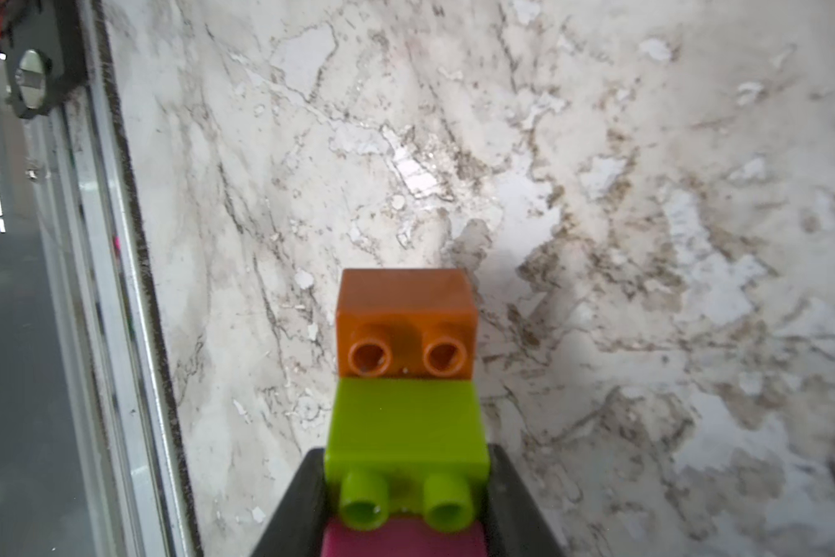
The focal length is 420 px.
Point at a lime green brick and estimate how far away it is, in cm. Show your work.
Pixel: (405, 454)
Edge pixels: (325, 452), (488, 456)
Apparent size = sqrt((488 - 325)**2 + (456 - 452)**2) = 163 px
Real size ~ 3.1 cm
Depth = focal length * real size / apparent size = 420 * 3.1 / 163 = 8.0 cm
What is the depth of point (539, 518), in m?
0.074
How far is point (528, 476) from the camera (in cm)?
11.9
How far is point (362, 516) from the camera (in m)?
0.078
